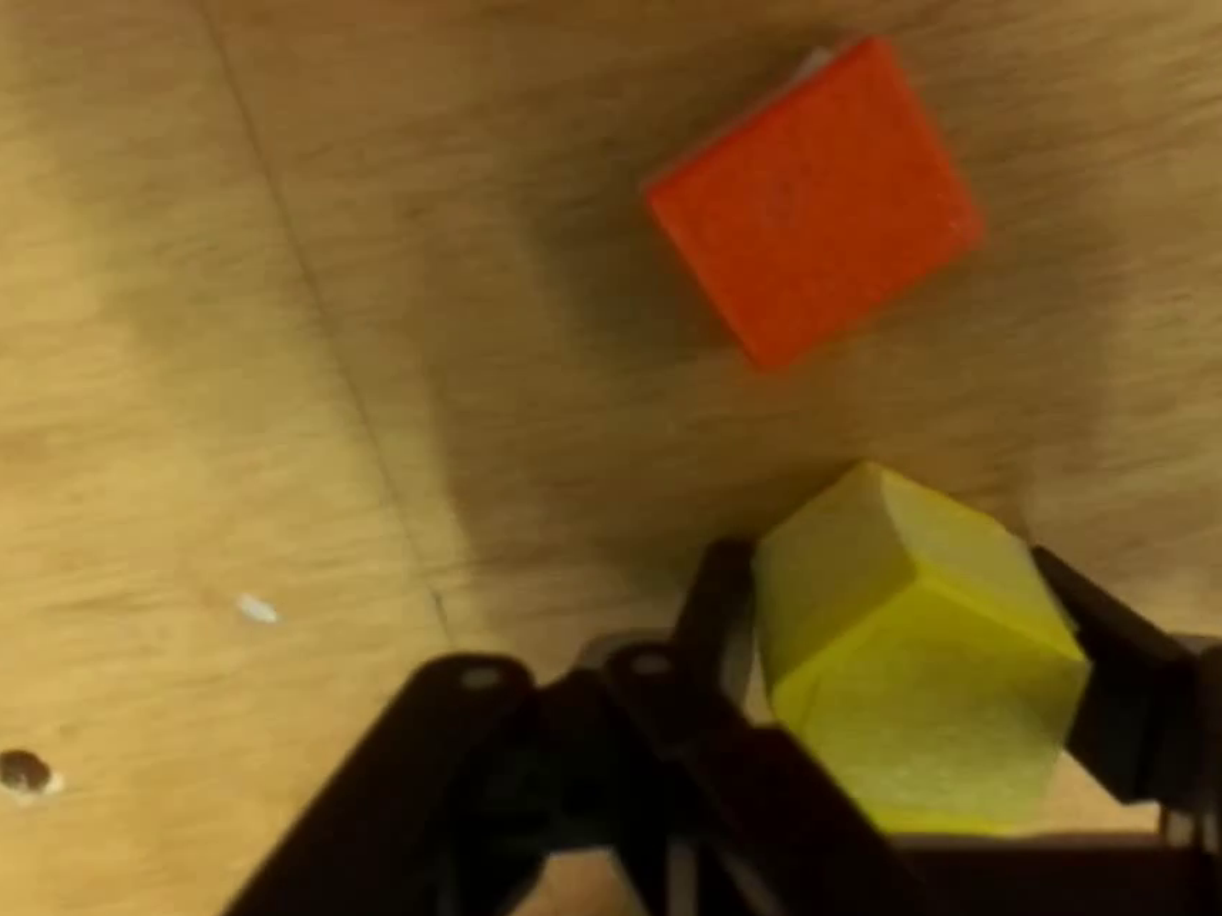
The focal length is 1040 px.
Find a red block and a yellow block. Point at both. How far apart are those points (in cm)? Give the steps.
Red block: at (815, 207), depth ≈ 12.3 cm
Yellow block: at (930, 691), depth ≈ 12.8 cm
Offset across the image ≈ 6.0 cm
Depth offset = 12.8 - 12.3 = 0.5 cm
Straight-line distance = sqrt(offset across the image^2 + depth offset^2) = sqrt(6.0^2 + 0.5^2) = 6.0 cm
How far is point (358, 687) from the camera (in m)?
0.17
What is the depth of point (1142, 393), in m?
0.15
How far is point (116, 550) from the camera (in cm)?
16.1
